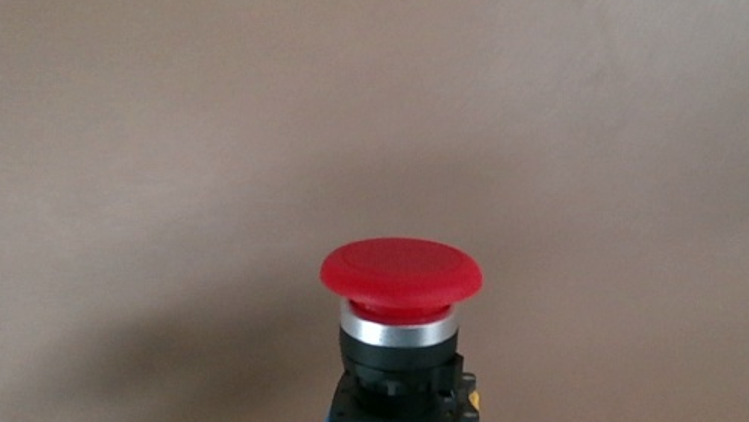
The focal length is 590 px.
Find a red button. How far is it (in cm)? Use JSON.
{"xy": [396, 278], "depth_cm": 13.5}
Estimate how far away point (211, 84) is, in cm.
38.7
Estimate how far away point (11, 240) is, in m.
0.424
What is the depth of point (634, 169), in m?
0.376
